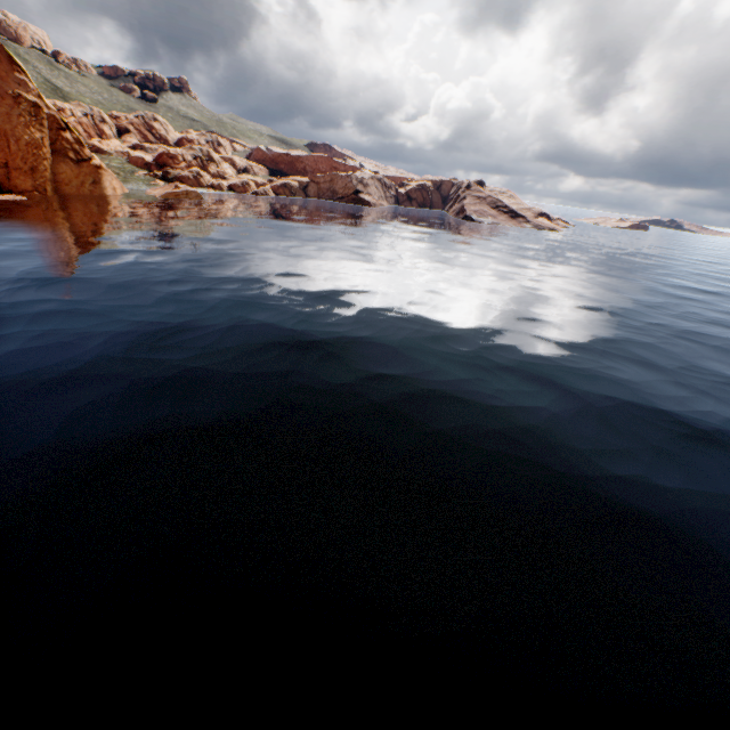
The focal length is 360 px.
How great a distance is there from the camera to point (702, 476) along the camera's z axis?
14023 mm

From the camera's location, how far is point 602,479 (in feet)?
43.1

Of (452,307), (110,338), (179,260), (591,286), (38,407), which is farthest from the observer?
(591,286)

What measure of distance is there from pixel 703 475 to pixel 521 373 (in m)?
8.37

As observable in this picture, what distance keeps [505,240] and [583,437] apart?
216 ft

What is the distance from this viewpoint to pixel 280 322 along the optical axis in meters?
22.4

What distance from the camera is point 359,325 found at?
23.5 meters

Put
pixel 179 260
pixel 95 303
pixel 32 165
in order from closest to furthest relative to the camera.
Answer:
pixel 95 303 < pixel 179 260 < pixel 32 165

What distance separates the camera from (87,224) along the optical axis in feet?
134

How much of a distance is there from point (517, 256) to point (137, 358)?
54.4 m

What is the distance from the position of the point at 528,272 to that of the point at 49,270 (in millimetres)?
47647

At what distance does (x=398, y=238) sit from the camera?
188 feet

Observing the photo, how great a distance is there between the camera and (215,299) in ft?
81.1

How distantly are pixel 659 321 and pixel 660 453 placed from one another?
78.7 ft

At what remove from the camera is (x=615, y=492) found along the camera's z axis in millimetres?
12648

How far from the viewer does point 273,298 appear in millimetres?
26266

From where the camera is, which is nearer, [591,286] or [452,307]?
[452,307]

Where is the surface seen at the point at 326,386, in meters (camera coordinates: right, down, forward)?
(-1.74, 0.96, 16.61)

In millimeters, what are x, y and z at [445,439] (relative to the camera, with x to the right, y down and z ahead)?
(3124, 2902, 14180)

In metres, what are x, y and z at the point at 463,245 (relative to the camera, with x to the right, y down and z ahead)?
(15.99, -19.32, 59.16)

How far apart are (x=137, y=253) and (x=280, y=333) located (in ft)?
68.6

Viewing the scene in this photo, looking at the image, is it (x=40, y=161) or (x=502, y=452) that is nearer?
(x=502, y=452)

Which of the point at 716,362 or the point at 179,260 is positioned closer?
the point at 716,362
